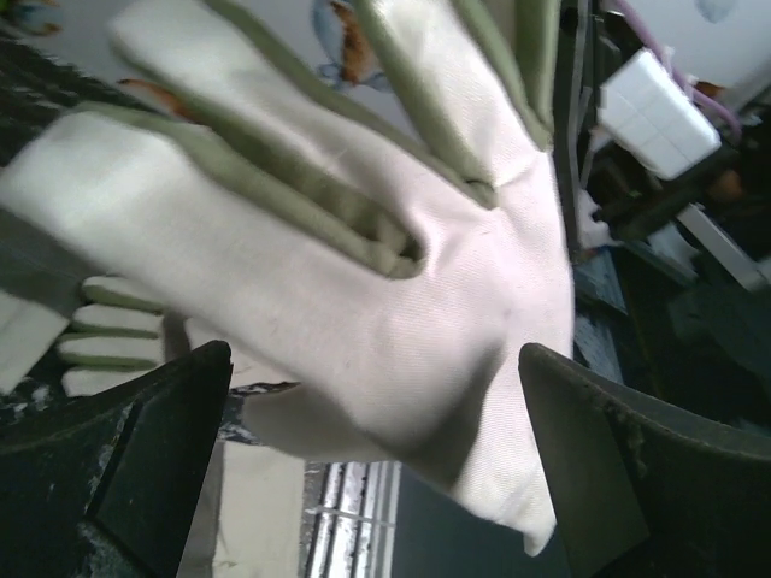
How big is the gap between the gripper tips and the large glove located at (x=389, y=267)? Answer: Looks like 0.039m.
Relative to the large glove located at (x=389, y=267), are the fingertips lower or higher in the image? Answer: The fingertips are lower in the image.
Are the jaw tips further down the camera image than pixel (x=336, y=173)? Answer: Yes.
